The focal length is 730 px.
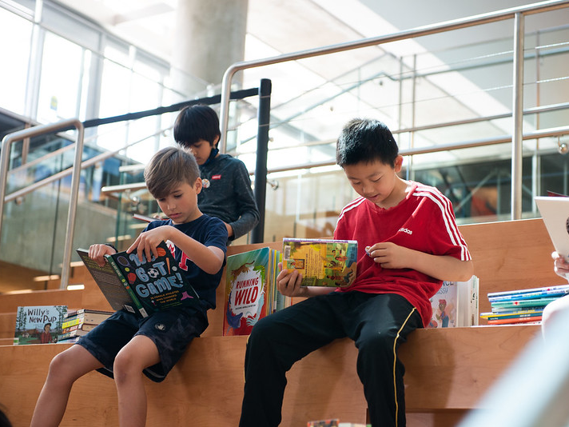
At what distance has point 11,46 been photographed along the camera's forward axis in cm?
572

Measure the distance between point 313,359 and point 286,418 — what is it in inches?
7.3

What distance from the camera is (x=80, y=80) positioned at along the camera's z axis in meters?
5.90

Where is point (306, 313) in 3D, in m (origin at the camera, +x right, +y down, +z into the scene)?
(0.06, 0.28, 2.02)

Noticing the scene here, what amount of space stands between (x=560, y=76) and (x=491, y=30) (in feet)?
10.5

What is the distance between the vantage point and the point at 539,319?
6.69ft

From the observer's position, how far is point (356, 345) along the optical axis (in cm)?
183

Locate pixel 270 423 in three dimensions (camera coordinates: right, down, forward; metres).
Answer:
(-0.04, 0.54, 1.86)

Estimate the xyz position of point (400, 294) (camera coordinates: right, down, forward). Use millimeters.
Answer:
(312, 218, 1953)

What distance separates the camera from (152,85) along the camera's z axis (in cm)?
625

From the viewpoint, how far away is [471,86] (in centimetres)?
831

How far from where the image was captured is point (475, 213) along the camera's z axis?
6.38 m

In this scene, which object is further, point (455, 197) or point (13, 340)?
point (455, 197)

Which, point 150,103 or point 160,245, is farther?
point 150,103

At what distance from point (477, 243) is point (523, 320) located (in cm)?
54

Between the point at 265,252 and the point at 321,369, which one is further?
the point at 265,252

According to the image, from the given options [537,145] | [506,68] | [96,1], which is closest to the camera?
[537,145]

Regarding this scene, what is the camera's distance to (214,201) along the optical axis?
9.66 feet

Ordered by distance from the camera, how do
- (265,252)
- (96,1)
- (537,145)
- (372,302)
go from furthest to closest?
(96,1) → (537,145) → (265,252) → (372,302)

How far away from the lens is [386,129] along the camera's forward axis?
2.13 metres

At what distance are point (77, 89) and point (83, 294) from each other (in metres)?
3.25

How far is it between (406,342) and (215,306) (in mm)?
745

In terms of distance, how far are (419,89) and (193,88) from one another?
7.60 ft
